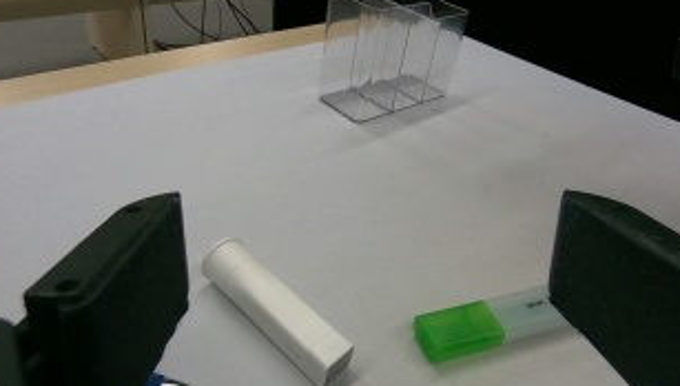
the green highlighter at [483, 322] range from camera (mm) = 245
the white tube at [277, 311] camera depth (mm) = 228
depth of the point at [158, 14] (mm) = 2114
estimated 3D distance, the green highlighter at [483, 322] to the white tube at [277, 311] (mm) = 104
